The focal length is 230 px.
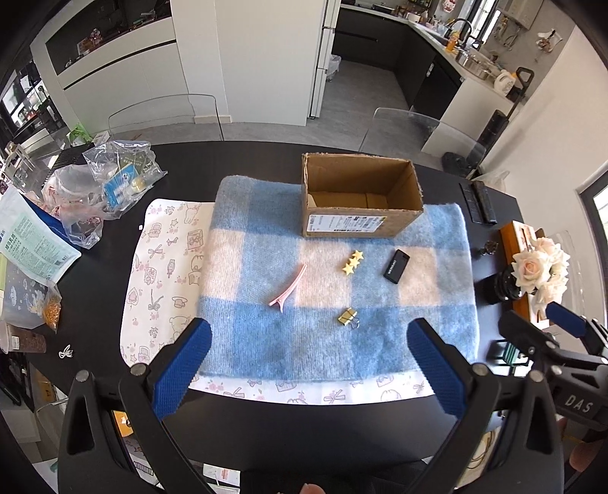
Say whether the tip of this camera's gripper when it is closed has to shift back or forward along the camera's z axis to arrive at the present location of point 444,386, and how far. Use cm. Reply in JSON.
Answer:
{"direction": "back", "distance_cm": 6.2}

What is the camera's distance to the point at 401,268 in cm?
44.5

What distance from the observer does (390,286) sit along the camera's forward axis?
43.6 centimetres

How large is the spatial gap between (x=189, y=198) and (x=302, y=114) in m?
1.371

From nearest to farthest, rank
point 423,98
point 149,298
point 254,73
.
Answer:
point 149,298
point 254,73
point 423,98

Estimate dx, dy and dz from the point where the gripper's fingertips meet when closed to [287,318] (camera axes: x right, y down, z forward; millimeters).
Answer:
(-39, 82, 265)

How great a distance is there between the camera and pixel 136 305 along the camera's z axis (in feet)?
1.273

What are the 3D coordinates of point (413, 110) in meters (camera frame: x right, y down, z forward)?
(1.004, -1.369, 1.795)

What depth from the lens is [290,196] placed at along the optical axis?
480mm

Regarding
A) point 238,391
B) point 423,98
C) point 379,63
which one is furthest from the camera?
point 379,63

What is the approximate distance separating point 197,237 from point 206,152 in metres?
0.250

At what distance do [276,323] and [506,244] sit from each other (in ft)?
2.290

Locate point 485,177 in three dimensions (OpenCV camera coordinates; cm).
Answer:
(131.3, -55.4, 131.3)

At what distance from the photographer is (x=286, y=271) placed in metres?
0.426

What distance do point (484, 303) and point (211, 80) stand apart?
6.159ft

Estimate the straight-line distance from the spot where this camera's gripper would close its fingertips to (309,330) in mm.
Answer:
282

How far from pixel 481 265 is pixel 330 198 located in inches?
17.76

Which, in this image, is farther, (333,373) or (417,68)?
(417,68)

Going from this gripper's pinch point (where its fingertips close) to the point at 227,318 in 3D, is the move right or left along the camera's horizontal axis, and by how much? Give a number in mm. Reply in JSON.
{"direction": "left", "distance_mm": 141}

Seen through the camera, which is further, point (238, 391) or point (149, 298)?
point (149, 298)

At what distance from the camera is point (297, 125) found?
160.5 centimetres

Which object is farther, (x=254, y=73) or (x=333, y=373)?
(x=254, y=73)

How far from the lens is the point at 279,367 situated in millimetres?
356

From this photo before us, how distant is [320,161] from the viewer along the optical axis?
379mm

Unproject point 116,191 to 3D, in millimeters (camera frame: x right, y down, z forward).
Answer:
(-514, -160, 450)

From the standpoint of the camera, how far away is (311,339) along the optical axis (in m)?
0.383

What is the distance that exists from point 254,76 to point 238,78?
0.390 feet
